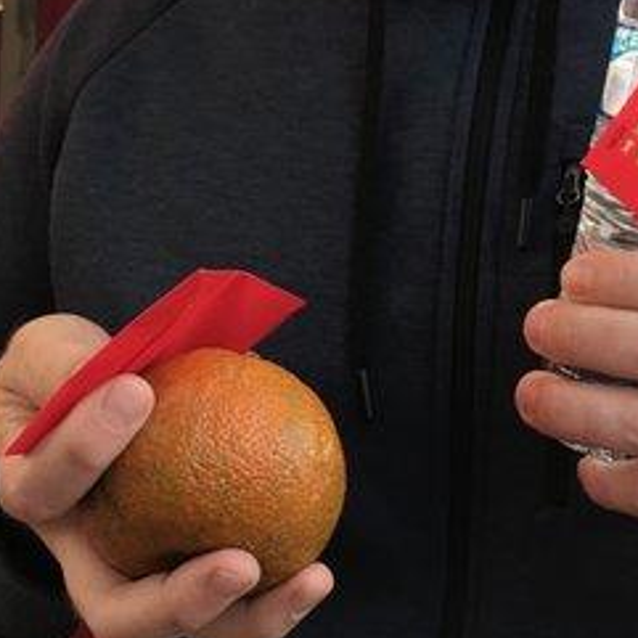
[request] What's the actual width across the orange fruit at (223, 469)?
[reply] Around 8.1 centimeters across.
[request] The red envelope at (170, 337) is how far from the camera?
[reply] The depth is 78.5 centimeters.
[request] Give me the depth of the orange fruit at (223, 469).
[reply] It's about 78.1 centimeters away.
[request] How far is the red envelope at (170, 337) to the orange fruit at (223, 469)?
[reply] ~4.7 centimeters
